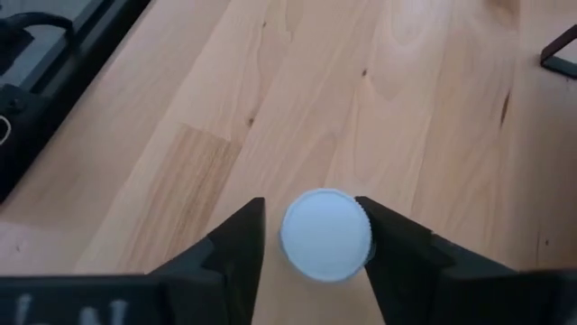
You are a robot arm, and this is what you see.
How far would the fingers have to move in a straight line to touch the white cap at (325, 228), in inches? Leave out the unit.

1.0

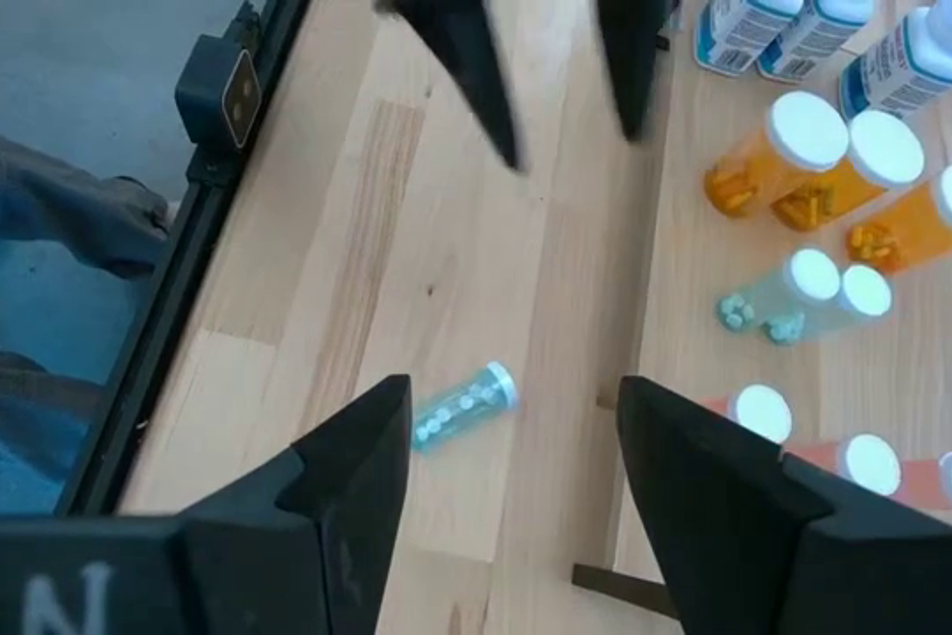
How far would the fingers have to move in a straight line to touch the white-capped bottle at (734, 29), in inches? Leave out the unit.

14.2

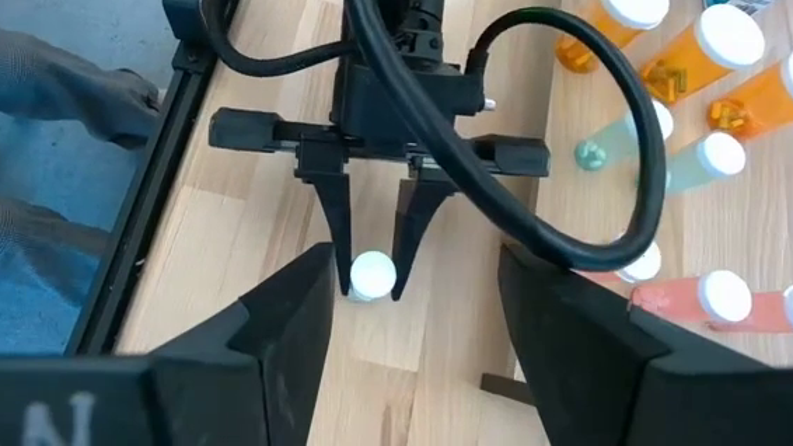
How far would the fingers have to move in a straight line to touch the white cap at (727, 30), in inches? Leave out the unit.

12.3

